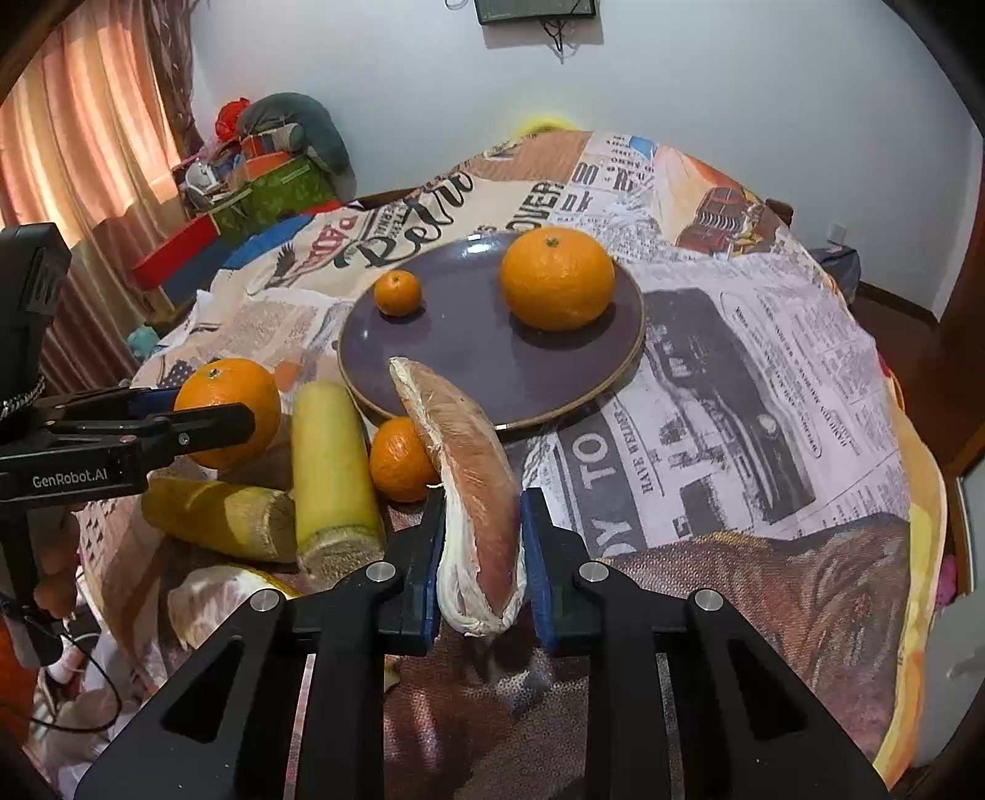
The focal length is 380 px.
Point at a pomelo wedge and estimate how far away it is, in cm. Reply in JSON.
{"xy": [475, 485], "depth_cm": 10.8}
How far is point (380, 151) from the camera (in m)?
1.320
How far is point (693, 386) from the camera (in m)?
0.183
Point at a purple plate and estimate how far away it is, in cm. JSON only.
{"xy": [469, 351], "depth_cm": 22.9}
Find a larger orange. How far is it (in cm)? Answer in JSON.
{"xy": [558, 279], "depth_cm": 19.0}
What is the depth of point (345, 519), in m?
0.128
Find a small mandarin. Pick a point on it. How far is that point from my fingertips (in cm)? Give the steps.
Where the fingertips would meet: at (484, 513), depth: about 12.9 cm
Small mandarin: at (399, 293), depth: about 24.5 cm
Forward = object depth - fingertip depth = 24.5 - 12.9 = 11.6 cm
Right of the fingertips: about -5.6 cm
Down from the fingertips: about -11.4 cm
Straight-line distance = sqrt(forward^2 + right^2 + down^2) = sqrt(11.6^2 + (-5.6)^2 + (-11.4)^2) = 17.2 cm
